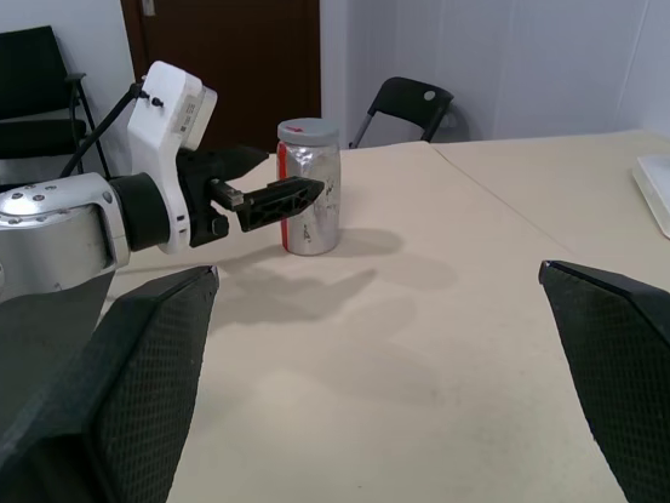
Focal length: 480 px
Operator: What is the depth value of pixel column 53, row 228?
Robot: About 0.251 m from the camera.
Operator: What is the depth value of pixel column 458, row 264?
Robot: About 0.396 m from the camera.
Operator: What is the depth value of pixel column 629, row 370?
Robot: About 0.072 m from the camera.
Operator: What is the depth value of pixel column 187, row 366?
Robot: About 0.083 m from the camera.
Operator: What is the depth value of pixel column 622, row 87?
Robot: About 0.788 m from the camera.
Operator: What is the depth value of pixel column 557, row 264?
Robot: About 0.097 m from the camera.
